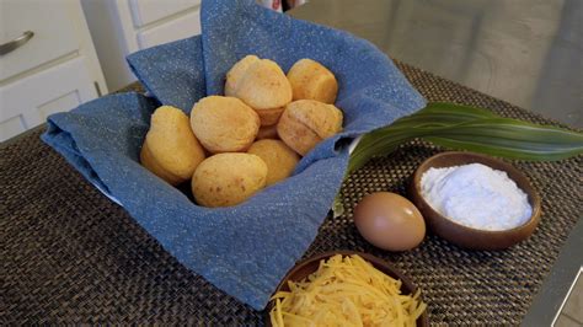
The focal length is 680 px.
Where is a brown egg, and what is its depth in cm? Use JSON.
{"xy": [389, 221], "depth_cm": 53.2}
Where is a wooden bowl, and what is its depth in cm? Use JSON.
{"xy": [465, 231], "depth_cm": 52.7}
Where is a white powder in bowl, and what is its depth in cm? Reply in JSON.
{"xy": [476, 197], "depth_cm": 54.3}
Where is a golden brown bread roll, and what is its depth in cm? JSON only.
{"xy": [171, 146], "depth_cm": 51.3}
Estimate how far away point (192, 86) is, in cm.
58.7
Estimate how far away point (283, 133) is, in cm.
54.1
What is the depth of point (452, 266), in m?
0.534
